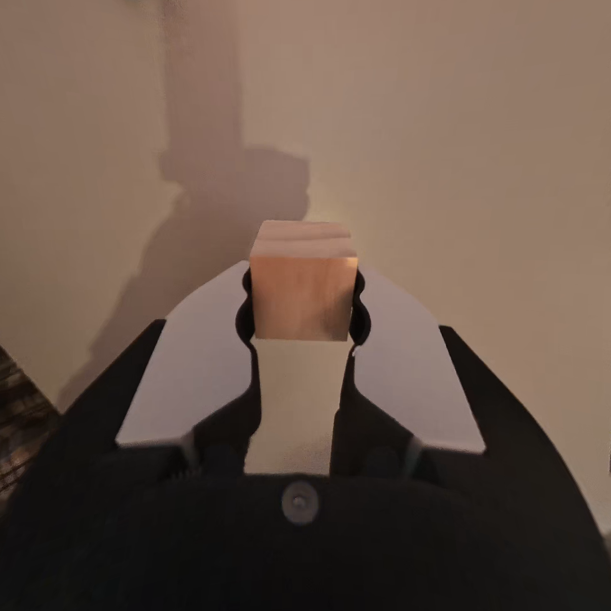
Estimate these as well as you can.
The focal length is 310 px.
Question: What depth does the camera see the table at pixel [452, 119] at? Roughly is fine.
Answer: ~23 cm

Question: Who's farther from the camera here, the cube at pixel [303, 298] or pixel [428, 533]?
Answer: the cube at pixel [303, 298]

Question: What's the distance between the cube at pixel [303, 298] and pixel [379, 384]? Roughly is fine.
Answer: ~5 cm

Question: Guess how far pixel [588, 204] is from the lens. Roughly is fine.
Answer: ~27 cm

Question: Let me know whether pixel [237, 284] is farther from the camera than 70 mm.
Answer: yep

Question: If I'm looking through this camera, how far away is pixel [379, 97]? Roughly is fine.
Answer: ~22 cm

